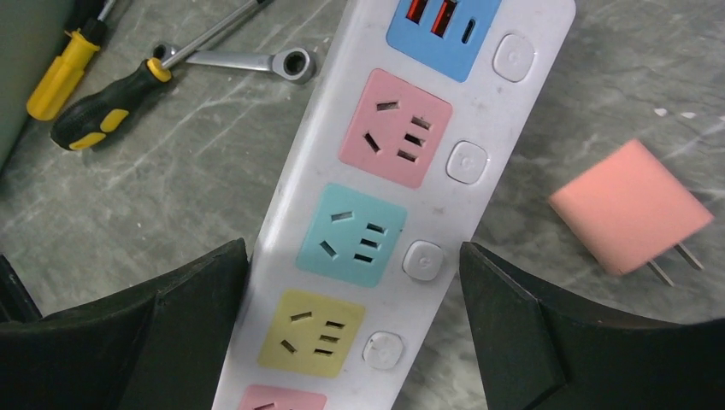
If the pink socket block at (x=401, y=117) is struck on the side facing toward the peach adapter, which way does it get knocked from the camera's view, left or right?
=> left
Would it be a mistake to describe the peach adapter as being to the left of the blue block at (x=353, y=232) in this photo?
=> yes
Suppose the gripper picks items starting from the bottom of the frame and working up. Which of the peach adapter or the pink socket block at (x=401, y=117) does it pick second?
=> the pink socket block
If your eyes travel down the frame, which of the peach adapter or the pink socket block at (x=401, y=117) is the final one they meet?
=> the peach adapter
